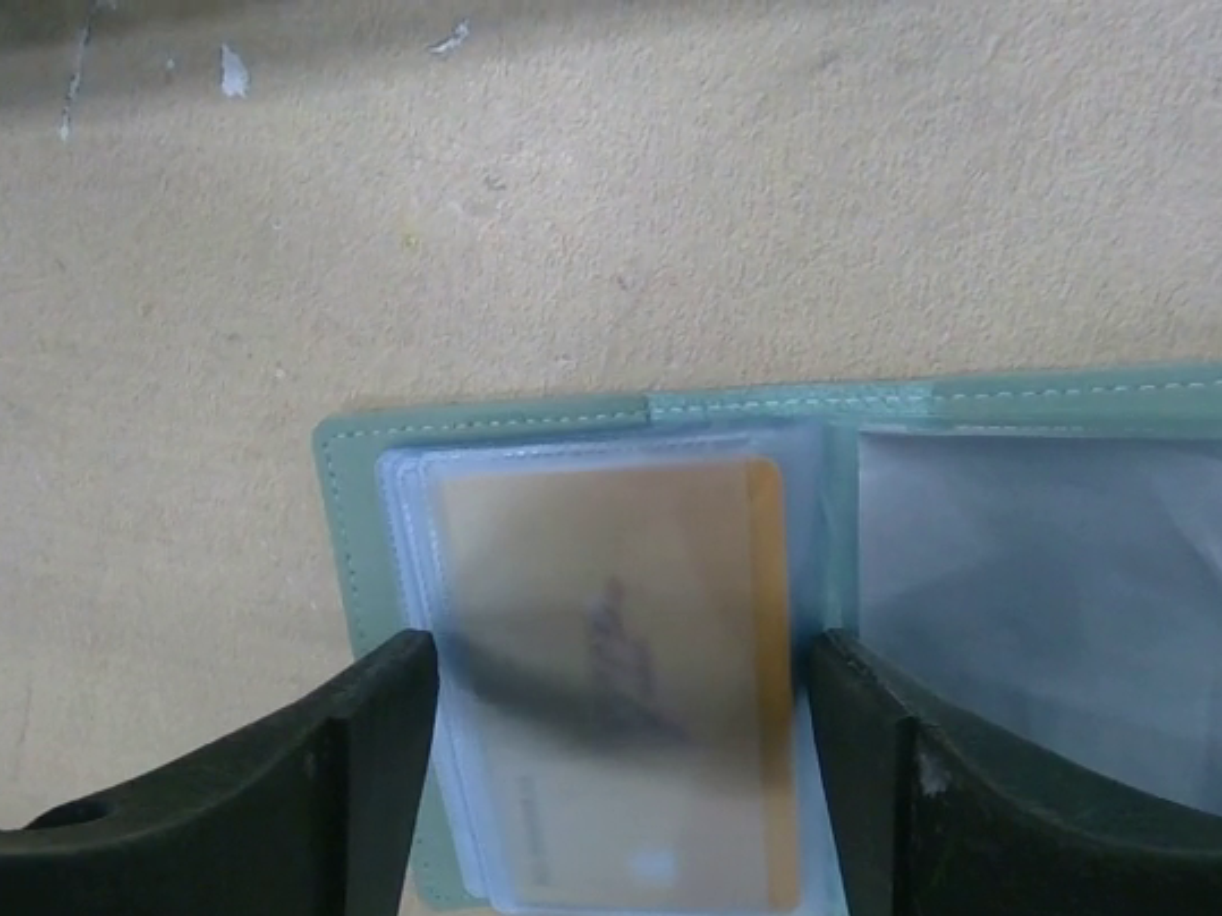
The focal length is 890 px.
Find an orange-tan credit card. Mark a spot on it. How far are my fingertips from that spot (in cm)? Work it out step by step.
Where the fingertips would meet: pixel (622, 651), depth ~ 15.0 cm
Orange-tan credit card: pixel (622, 590), depth ~ 15.0 cm
Forward = object depth - fingertip depth = 15.0 - 15.0 = 0.0 cm
Right of the fingertips ~ 0.0 cm
Down from the fingertips ~ -1.0 cm
Straight-line distance = sqrt(forward**2 + right**2 + down**2) = sqrt(0.0**2 + 0.0**2 + (-1.0)**2) = 1.0 cm
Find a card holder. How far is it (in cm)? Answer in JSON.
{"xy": [1091, 554], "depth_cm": 13.6}
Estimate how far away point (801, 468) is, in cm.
14.0
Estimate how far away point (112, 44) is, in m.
0.14
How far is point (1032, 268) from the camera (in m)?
0.13
